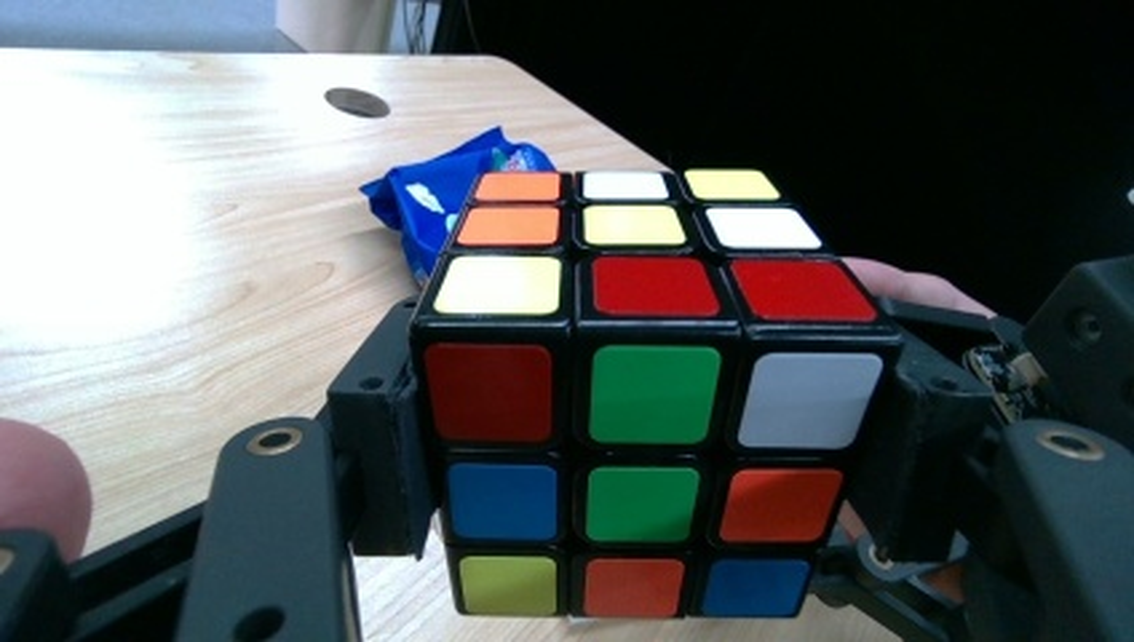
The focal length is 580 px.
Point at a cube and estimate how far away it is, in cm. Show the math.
Location: (643, 402)
Edges: (421, 393), (873, 393)
Apparent size = 873 - 421 = 452 px
Physical size: about 5.9 cm
Distance from the camera = focal length * physical size / apparent size = 580 * 5.9 / 452 = 7.6 cm
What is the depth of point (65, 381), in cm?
21.0
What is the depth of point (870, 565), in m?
0.122
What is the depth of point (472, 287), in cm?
7.9
